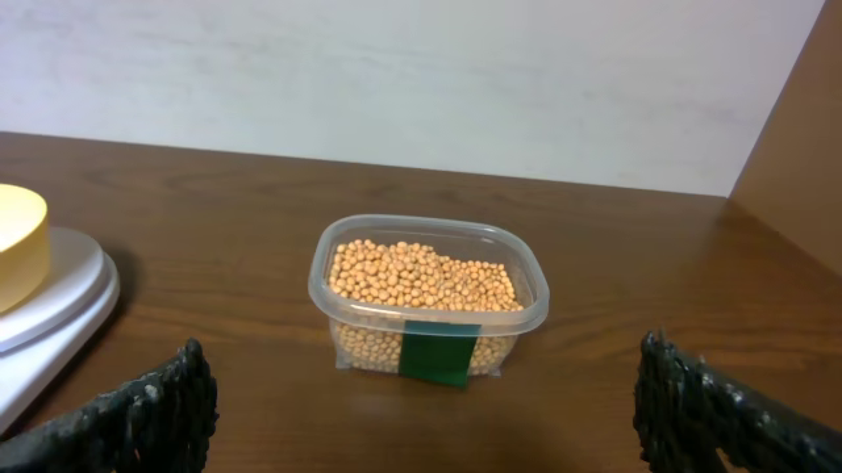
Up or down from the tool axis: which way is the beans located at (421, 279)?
Down
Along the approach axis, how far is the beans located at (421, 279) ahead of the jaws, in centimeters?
18.8 centimeters
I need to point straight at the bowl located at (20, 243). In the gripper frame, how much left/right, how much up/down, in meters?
Left 0.239 meters, then down 0.039 meters
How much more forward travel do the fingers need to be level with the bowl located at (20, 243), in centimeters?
15.5 centimeters
